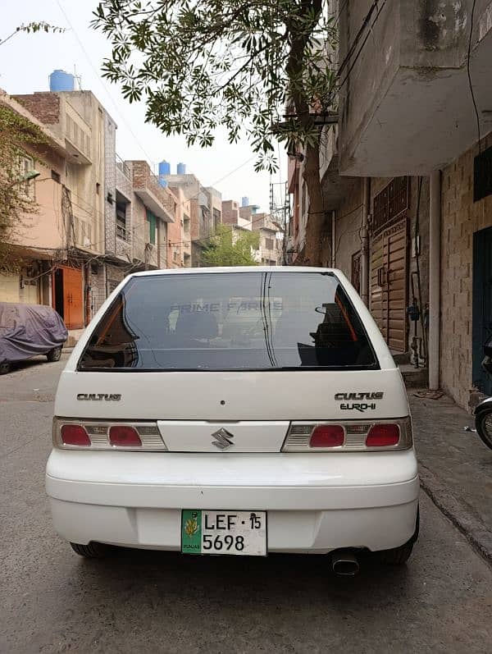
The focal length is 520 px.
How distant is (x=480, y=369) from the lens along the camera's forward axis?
6.04 m

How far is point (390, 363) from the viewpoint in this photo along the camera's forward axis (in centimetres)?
237

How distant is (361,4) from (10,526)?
6810 millimetres

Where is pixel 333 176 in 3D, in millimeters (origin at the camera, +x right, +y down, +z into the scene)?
(1953, -3356, 11727)

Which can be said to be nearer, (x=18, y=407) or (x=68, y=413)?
(x=68, y=413)

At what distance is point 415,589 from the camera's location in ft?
8.22

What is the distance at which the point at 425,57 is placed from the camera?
4.19 metres

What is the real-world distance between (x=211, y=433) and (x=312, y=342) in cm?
67

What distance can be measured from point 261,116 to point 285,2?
5.66 ft

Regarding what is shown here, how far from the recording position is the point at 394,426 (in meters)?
2.23

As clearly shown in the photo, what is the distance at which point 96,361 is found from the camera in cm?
242

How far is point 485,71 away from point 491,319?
276cm

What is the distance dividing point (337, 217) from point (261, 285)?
14.0 meters

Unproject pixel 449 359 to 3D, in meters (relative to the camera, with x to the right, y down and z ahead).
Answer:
(2.73, 0.43, 7.04)

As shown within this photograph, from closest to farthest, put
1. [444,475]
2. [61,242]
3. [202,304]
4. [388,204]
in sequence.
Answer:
1. [202,304]
2. [444,475]
3. [388,204]
4. [61,242]

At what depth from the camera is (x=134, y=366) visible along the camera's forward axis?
92.2 inches

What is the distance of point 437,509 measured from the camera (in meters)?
3.53

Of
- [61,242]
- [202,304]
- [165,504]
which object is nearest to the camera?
[165,504]

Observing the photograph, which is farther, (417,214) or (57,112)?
(57,112)

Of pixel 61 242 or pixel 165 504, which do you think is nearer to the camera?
pixel 165 504

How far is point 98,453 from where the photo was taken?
229 centimetres

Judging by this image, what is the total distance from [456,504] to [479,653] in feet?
5.03

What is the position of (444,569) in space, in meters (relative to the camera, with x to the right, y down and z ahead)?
(1.03, 1.25, 2.72)
